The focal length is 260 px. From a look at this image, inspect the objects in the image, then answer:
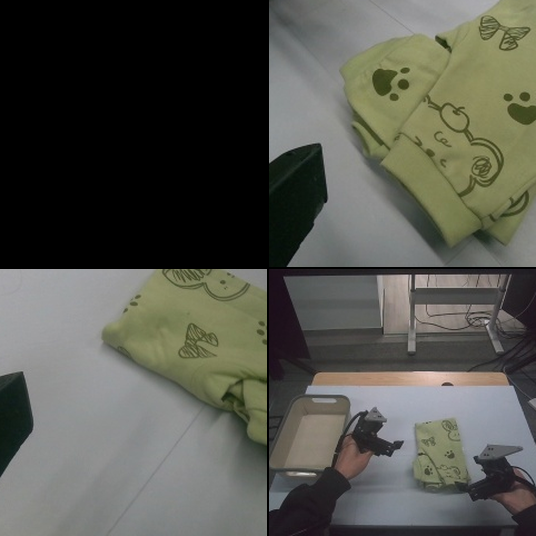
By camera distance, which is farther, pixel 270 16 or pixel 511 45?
pixel 270 16

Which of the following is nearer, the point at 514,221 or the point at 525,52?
the point at 514,221

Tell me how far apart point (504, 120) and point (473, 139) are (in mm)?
27

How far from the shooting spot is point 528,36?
201 millimetres

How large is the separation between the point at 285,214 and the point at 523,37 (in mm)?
209

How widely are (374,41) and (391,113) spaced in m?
0.125

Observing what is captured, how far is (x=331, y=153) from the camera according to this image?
21.3cm

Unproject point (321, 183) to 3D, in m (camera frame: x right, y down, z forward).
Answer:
(-0.027, 0.017, 0.090)

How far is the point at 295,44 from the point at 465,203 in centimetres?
24.9

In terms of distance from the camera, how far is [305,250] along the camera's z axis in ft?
0.587

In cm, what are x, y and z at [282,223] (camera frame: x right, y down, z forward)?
(-3.1, 2.3, 6.9)

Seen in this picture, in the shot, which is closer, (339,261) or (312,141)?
(339,261)

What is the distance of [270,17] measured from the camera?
1.057 ft

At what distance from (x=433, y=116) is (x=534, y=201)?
0.088 meters

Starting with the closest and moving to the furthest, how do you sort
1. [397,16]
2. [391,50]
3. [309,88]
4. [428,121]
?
[428,121]
[391,50]
[309,88]
[397,16]

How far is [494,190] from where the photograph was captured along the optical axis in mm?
148

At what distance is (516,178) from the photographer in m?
0.147

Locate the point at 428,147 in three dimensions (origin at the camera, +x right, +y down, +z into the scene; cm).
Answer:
(1.6, 0.8, 15.2)

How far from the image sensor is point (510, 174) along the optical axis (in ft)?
0.498

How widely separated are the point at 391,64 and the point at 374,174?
0.267 ft

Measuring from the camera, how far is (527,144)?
160 millimetres

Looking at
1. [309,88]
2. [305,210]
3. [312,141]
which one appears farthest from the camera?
[309,88]

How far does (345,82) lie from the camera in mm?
188
